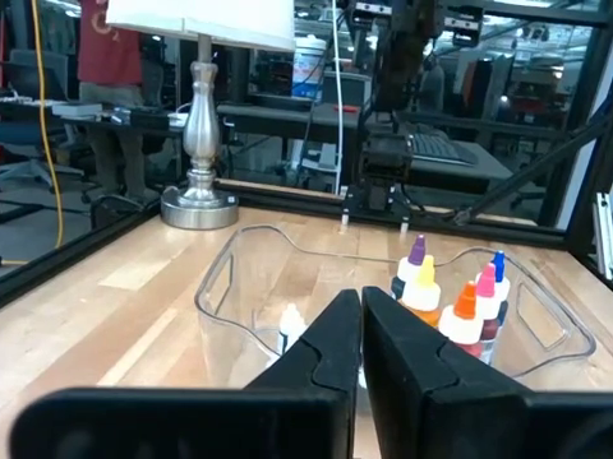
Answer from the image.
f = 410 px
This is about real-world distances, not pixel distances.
How far is pixel (282,265) to pixel (95,110)? Round it. Say it as you would aloud.
Answer: one hundred eighty-nine centimetres
How much distance separates the camera from pixel (104,318)? Round it. Say it as you would aloud.
Answer: forty-one centimetres
distance from camera to pixel (282,265)? Round it. Say it as you would aloud.
Answer: fifty-five centimetres
What distance separates pixel (287,133) from pixel (475,348)? Round it. Say it as you would aloud.
Answer: ninety-three centimetres
Does the camera see pixel (69,144) at a greater distance than pixel (95,110)? (Y/N)
Answer: Y
Is pixel (475,348) more than 20 centimetres from where the picture was taken? (Y/N)
Answer: Y
What's the distance to pixel (287,133) from the camera position? Round it. Say it as you would aloud.
Answer: one hundred thirteen centimetres
